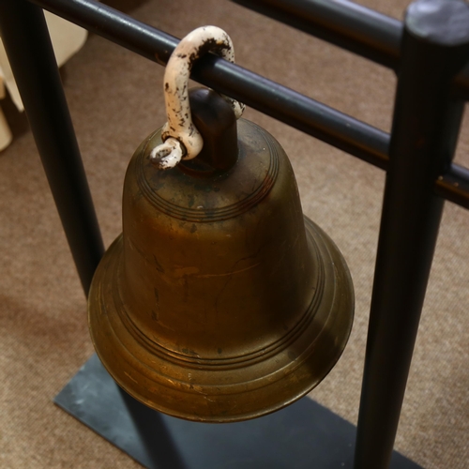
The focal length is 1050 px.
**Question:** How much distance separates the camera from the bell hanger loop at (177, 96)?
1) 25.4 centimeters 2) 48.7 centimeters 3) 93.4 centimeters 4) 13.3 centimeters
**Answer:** 3

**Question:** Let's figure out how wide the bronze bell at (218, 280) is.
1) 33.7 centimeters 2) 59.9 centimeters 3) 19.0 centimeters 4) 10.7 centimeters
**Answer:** 1

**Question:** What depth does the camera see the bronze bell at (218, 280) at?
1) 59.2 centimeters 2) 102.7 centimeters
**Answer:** 2

